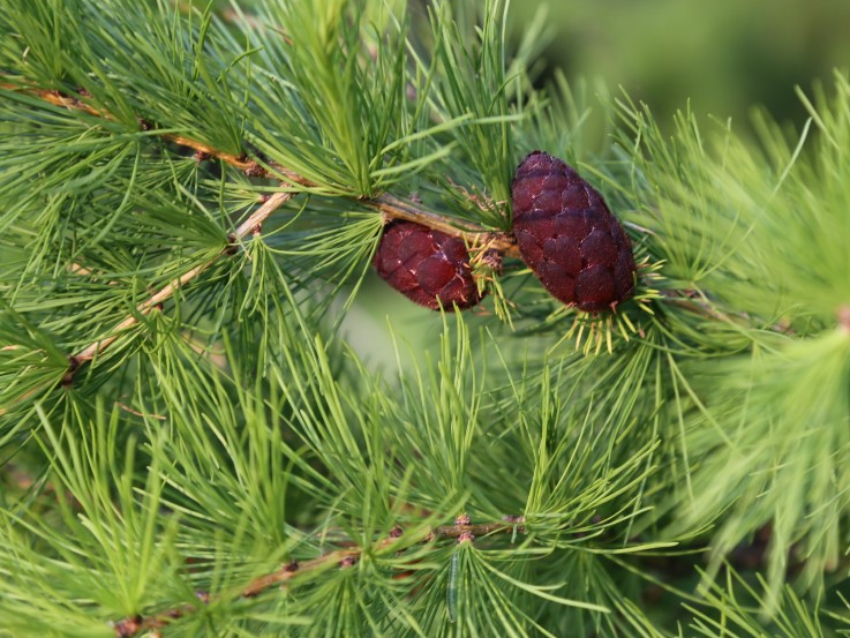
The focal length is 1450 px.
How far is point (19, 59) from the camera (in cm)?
21.6
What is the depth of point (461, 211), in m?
0.24
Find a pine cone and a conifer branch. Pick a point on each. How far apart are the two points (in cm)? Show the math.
Pine cone: at (570, 235), depth ~ 22.6 cm
Conifer branch: at (175, 284), depth ~ 22.4 cm
Gap in the image plane ~ 6.2 cm
Depth gap = 22.6 - 22.4 = 0.2 cm
Total distance = sqrt(gap in the image plane**2 + depth gap**2) = sqrt(6.2**2 + 0.2**2) = 6.2 cm
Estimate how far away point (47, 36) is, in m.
0.21
